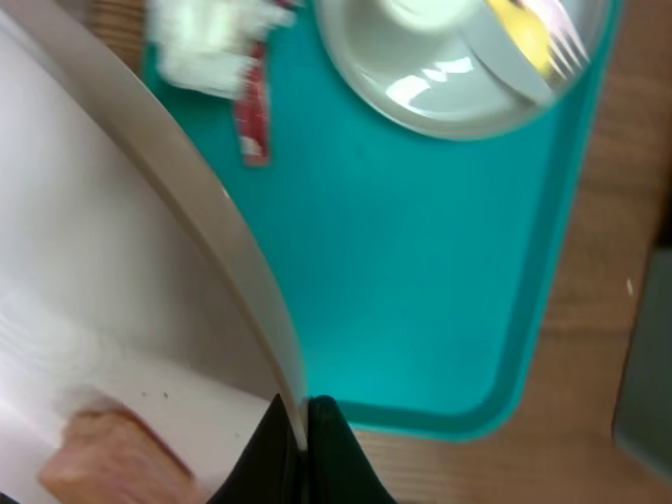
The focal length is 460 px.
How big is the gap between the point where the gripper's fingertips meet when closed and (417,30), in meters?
0.207

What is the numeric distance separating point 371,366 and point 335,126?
182mm

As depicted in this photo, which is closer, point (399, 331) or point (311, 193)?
point (311, 193)

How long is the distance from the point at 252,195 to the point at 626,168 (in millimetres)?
275

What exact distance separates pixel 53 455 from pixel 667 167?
41.6cm

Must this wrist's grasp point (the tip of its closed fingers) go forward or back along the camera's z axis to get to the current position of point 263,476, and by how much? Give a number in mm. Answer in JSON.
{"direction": "back", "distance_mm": 35}

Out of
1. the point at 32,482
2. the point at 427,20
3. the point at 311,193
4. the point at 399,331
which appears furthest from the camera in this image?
the point at 399,331

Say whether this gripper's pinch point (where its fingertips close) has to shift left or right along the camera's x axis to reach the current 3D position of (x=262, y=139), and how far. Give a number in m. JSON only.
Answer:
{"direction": "left", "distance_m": 0.042}

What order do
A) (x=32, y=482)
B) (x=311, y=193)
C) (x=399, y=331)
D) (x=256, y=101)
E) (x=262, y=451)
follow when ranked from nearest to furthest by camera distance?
(x=262, y=451) < (x=32, y=482) < (x=256, y=101) < (x=311, y=193) < (x=399, y=331)

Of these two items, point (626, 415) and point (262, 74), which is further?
point (626, 415)

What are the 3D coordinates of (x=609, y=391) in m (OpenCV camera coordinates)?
(0.219, 0.112, 0.378)

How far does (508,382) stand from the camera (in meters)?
0.356

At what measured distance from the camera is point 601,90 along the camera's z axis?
0.335 m

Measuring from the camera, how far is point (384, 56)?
0.280m

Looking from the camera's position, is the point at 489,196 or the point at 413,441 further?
the point at 413,441

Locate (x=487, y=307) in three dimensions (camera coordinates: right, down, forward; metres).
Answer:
(0.115, 0.042, 0.354)

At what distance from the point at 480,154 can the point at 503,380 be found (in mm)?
172

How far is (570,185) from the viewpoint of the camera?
0.330 meters

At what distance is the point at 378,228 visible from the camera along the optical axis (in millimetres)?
336

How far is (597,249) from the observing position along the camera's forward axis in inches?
14.03

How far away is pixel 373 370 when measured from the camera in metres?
0.355

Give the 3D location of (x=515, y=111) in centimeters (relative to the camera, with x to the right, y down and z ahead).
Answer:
(12.1, -9.6, 31.7)

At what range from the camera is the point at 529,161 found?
337 mm

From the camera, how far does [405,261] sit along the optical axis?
342mm

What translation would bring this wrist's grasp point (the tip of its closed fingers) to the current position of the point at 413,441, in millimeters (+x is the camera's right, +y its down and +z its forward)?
(70, 120, 278)

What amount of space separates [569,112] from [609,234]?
0.324ft

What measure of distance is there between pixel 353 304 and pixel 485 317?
102mm
